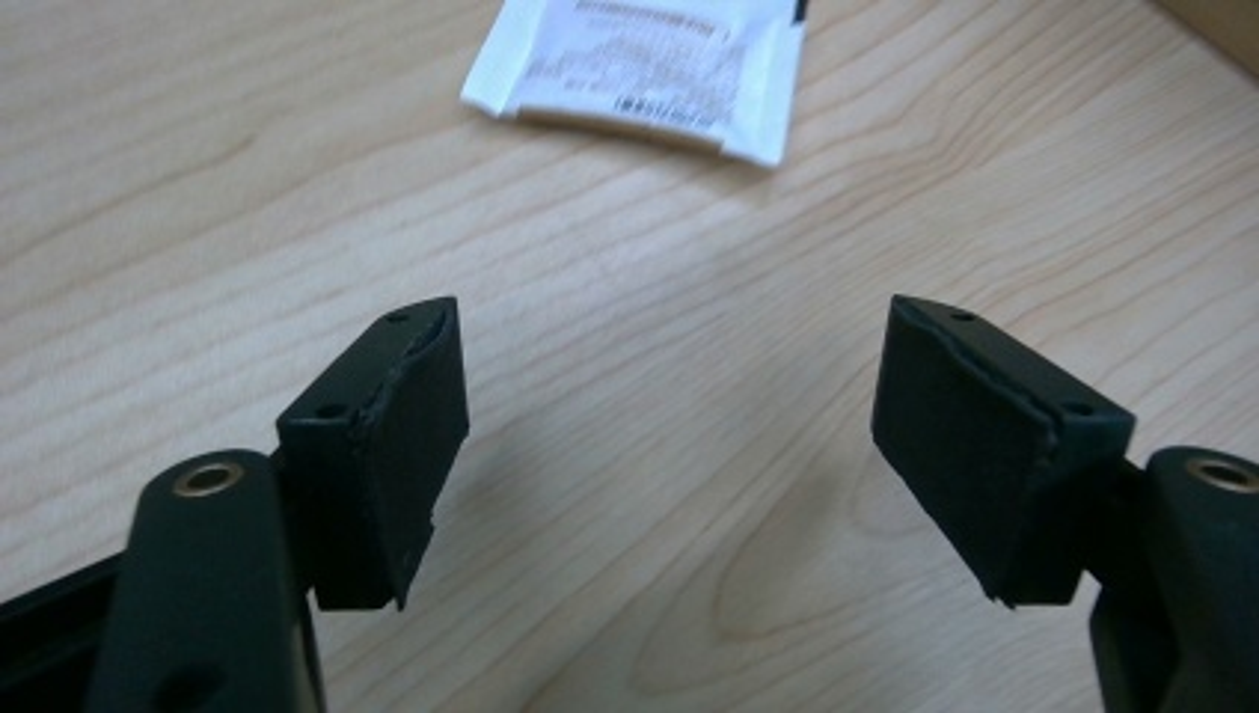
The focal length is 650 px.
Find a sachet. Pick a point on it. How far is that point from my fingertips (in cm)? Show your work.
Where the fingertips would meet: at (658, 329), depth ≈ 10.8 cm
Sachet: at (639, 69), depth ≈ 13.9 cm
Ahead = object depth − fingertip depth = 13.9 − 10.8 = 3.1 cm
Right of the fingertips ≈ -0.3 cm
Down from the fingertips ≈ -5.7 cm
Total distance = √(ahead² + right² + down²) = √(3.1² + (-0.3)² + (-5.7)²) = 6.5 cm
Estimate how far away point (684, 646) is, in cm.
10.4
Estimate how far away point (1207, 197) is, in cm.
14.1
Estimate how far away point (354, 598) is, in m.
0.07
